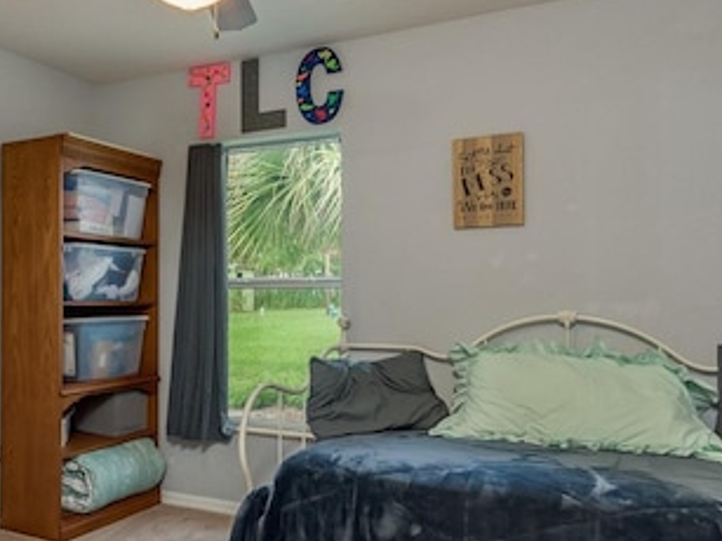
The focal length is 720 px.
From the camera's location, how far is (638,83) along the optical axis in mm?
3109

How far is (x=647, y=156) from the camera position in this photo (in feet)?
10.2

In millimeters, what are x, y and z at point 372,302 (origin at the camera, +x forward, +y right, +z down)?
(3445, 37, 152)

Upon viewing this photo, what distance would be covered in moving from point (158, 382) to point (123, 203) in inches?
39.1

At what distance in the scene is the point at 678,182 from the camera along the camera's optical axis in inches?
120

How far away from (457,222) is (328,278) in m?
0.69

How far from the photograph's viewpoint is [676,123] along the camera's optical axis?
3.06 m

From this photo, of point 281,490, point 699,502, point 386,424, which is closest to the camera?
point 699,502

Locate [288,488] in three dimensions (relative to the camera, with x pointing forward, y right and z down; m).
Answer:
(2.48, -0.26, 0.76)

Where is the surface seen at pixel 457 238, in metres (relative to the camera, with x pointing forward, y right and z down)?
(3.33, 0.41, -0.14)

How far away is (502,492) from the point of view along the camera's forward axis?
225 centimetres

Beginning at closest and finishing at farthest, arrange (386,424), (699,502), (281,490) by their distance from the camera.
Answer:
(699,502) < (281,490) < (386,424)

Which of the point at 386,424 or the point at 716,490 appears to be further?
the point at 386,424

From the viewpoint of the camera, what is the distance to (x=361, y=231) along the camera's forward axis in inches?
137

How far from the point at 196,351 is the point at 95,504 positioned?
35.5 inches

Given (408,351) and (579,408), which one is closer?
(579,408)

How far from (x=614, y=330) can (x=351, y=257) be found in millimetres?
1166

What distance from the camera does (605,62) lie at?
3.15 m

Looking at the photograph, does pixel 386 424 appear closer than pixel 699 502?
No

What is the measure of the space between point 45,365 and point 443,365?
1821mm

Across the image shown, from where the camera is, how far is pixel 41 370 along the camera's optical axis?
3155mm

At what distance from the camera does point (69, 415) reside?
11.6 ft

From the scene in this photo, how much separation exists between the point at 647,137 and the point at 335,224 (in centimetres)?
138
